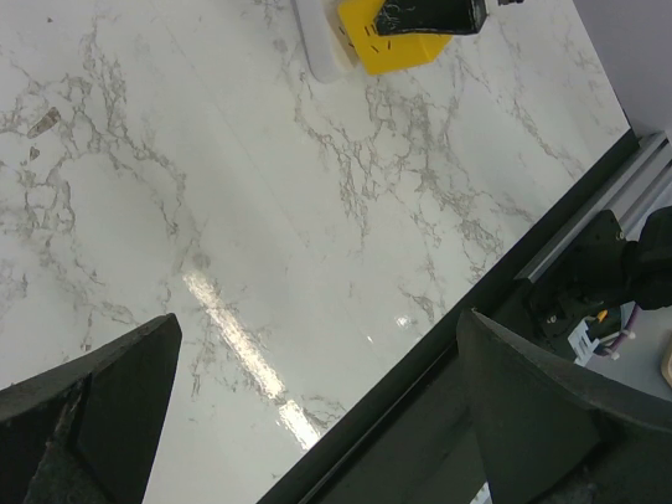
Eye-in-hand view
- the surface at (172, 201) to the black base rail at (439, 425) straight line (inches): 12
- the surface at (96, 44) to the surface at (218, 42) straight line (inches): 4
- the surface at (206, 176) to the surface at (453, 73) straight line (inches): 11
